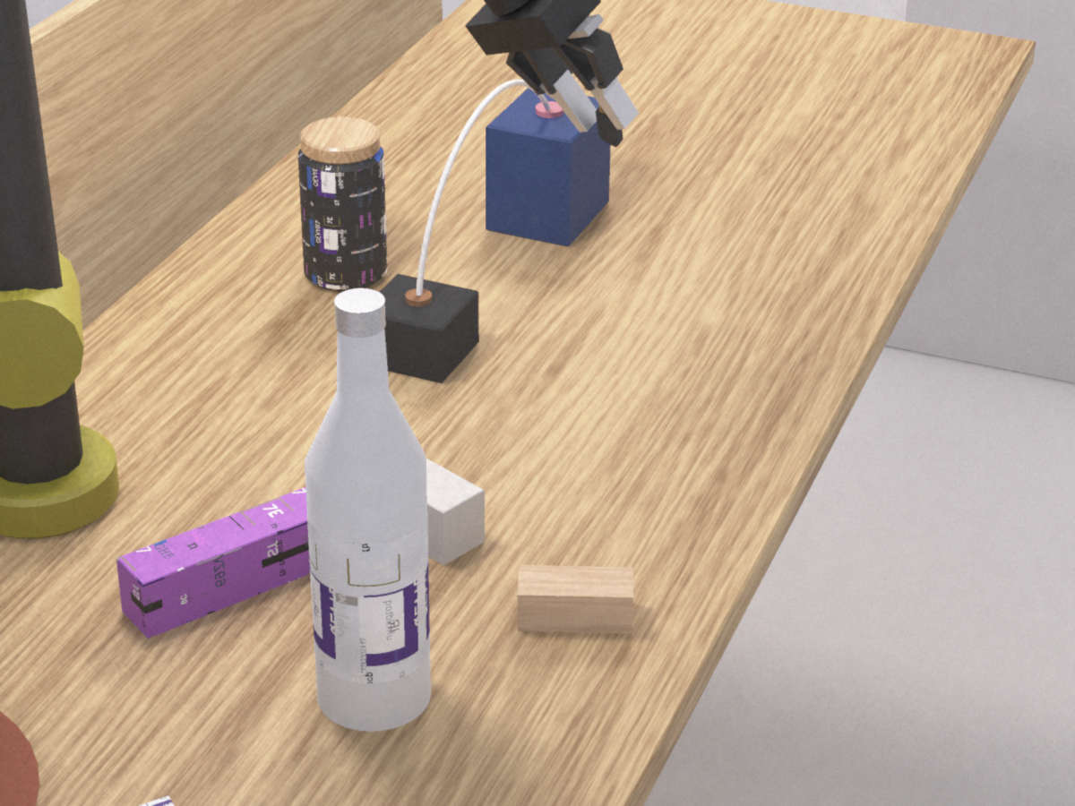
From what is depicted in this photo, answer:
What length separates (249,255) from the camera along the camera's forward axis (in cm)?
200.7

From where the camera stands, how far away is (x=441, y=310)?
5.959 feet

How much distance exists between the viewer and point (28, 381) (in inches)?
61.51

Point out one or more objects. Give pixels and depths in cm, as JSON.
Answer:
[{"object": "jar", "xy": [342, 203], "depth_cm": 189.8}, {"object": "box", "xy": [215, 564], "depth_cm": 153.1}]

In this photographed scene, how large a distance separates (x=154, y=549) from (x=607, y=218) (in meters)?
0.695

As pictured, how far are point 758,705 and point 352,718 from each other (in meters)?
1.358

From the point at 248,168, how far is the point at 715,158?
19.75 inches

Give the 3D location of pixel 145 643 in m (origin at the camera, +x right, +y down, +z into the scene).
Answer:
(-0.270, 0.166, 1.520)

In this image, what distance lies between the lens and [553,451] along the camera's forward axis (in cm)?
173.2

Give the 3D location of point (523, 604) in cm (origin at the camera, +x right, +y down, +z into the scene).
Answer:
(-1.0, 14.0, 152.4)

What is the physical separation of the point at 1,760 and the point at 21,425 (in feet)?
0.962

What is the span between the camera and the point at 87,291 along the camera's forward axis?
2070 millimetres

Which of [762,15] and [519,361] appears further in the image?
[762,15]

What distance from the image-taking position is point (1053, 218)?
128.72 inches

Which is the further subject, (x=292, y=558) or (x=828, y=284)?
(x=828, y=284)

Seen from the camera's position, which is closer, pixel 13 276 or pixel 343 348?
pixel 343 348

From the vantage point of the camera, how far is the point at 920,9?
125.49 inches

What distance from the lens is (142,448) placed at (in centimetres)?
173.1
